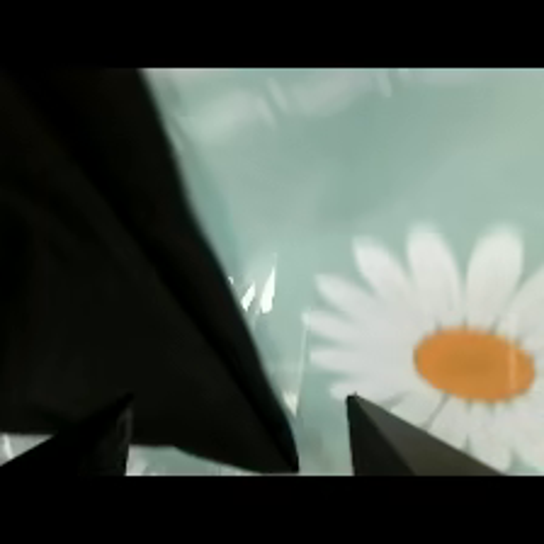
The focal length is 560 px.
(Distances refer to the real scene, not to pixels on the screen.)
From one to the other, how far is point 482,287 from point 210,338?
0.396 feet

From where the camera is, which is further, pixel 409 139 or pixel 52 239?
pixel 52 239

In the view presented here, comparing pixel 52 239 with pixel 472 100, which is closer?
pixel 472 100

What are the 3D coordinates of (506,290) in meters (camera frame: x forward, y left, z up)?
(0.192, -0.093, 0.004)

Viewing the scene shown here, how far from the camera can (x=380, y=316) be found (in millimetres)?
228

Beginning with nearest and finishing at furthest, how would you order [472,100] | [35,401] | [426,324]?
[472,100] < [426,324] < [35,401]

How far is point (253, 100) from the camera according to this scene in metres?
0.19

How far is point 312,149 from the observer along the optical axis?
19.0 cm

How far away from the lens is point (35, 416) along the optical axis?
0.31m

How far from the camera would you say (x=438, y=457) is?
14.2 cm

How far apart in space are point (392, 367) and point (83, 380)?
0.516 ft

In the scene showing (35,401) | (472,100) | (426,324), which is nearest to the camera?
(472,100)

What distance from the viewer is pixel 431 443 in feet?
0.50

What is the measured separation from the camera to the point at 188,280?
253 millimetres

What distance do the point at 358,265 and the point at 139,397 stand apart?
0.455 feet

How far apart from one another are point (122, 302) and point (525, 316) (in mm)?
172

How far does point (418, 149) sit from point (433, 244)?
3.6cm

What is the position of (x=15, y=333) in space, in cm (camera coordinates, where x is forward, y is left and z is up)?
(29.0, 11.5, -1.7)

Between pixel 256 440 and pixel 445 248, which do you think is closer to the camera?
pixel 445 248

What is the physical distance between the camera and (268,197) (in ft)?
0.69

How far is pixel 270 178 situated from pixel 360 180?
3.3cm

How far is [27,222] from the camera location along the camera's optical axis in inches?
10.40

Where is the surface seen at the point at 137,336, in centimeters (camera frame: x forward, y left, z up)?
(27.3, 4.9, -1.7)
